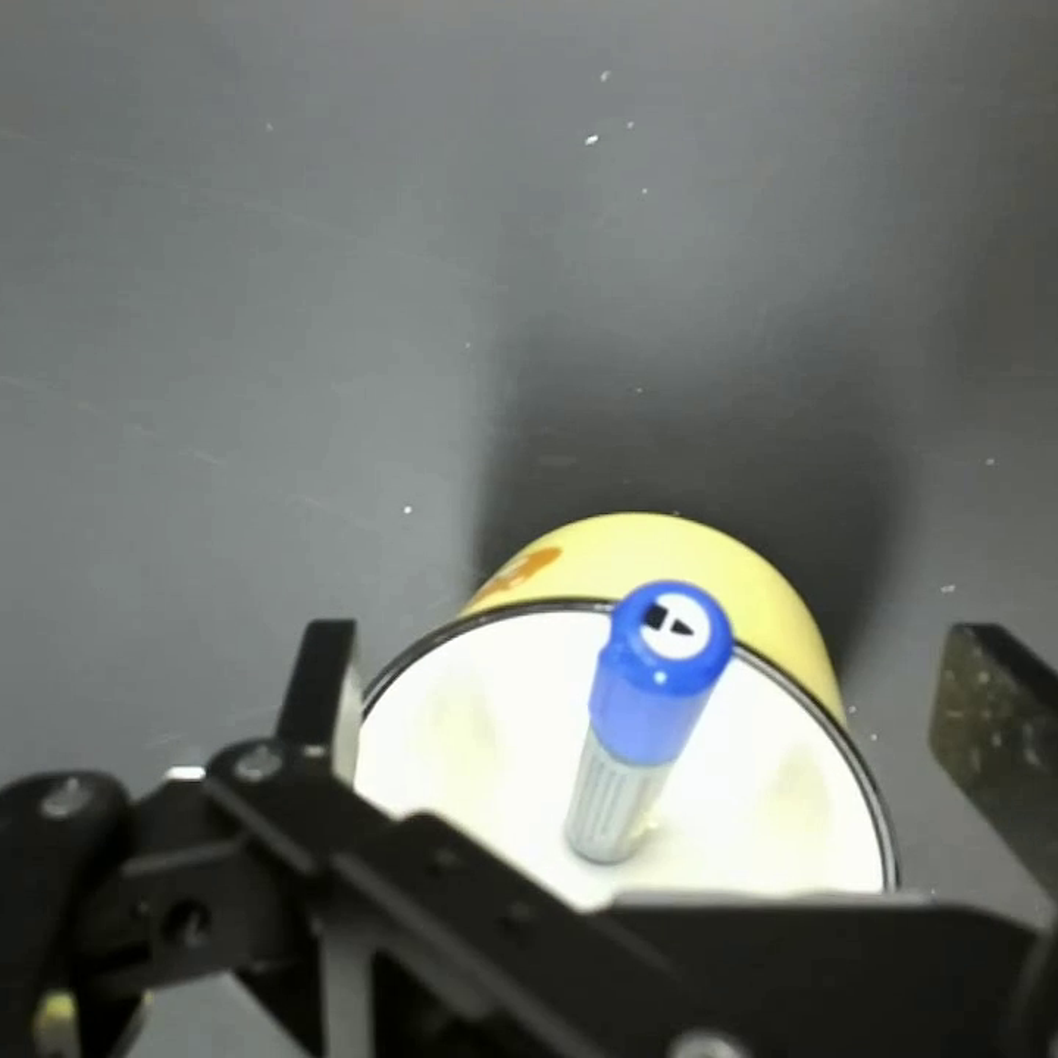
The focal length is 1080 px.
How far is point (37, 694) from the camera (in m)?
0.311
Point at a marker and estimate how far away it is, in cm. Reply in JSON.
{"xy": [651, 689], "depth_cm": 14.6}
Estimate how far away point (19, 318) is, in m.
0.281
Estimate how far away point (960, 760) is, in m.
0.154
